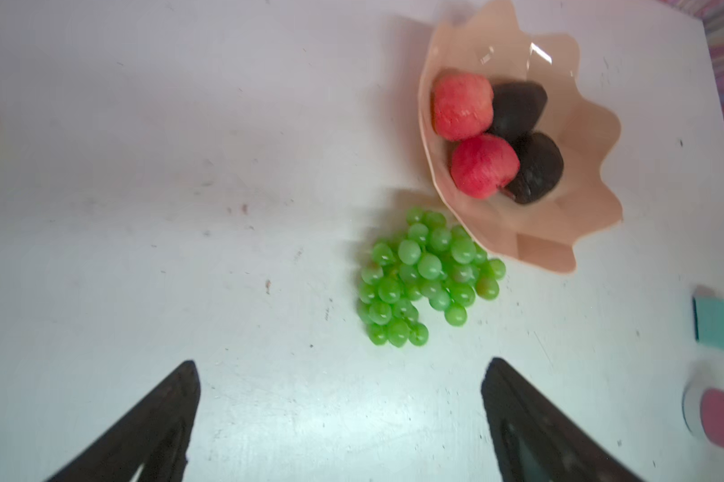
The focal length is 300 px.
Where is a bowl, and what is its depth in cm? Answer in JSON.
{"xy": [533, 232], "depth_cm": 32.0}
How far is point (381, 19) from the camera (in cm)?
33.2
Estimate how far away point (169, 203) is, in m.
0.24
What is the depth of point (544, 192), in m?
0.30
